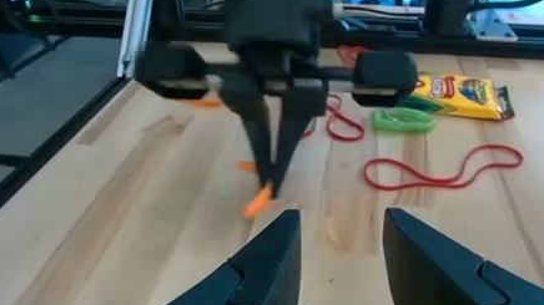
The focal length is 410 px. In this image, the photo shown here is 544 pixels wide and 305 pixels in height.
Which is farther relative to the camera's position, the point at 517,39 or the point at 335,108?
the point at 517,39

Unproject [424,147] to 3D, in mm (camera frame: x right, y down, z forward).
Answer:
(134, -4, 344)

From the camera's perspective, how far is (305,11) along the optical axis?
0.219 meters

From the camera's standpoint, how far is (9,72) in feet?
8.182

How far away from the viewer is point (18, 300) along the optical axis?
0.248 meters

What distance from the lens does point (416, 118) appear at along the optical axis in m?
0.369

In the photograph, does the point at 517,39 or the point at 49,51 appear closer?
the point at 517,39

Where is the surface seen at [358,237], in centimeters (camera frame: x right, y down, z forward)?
(5.9, 5.7, 26.9)

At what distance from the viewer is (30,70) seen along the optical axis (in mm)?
2512

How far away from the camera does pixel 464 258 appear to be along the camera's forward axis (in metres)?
0.073

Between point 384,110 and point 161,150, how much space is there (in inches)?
8.15

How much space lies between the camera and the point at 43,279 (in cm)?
25.9

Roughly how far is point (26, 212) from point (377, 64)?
0.268m

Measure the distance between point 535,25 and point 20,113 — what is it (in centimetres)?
221.6

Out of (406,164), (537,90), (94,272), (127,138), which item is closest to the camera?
(94,272)

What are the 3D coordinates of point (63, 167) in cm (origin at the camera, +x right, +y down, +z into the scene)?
(-17.0, 1.3, 35.0)

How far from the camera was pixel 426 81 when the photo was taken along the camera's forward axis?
415mm

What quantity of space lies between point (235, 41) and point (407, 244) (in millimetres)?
172

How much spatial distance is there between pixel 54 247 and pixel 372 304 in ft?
0.685

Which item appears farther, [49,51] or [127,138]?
[49,51]

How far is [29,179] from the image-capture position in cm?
33.9

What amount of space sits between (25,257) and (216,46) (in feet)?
1.151

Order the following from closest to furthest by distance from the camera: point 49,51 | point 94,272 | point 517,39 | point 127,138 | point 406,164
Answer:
point 94,272 → point 406,164 → point 127,138 → point 517,39 → point 49,51
